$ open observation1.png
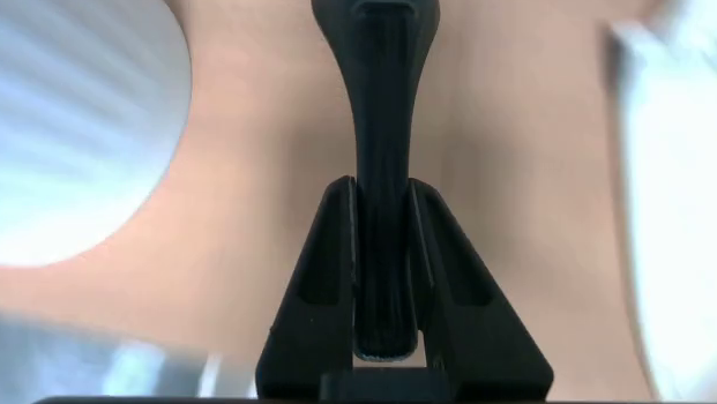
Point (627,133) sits 0.191 m from the camera.
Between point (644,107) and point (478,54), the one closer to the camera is point (644,107).
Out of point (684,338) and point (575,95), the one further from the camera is point (575,95).
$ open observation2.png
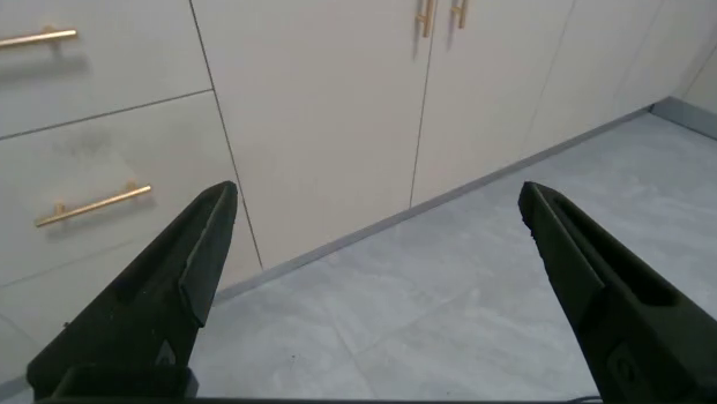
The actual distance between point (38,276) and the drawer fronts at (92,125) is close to 0.275 m.
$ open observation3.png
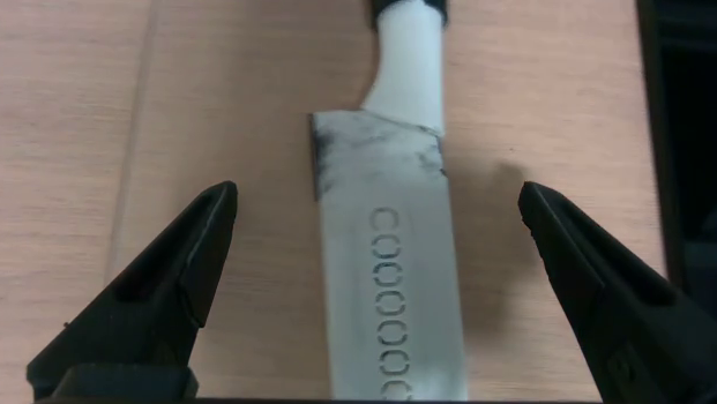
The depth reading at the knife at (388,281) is 0.121 m.
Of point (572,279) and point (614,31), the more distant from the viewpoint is point (614,31).
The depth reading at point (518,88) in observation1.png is 0.213 m.
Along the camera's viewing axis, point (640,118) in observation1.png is 0.189 m out.
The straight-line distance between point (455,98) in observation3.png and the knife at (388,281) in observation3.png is 0.085 m.
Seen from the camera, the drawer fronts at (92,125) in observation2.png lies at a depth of 0.490 m.
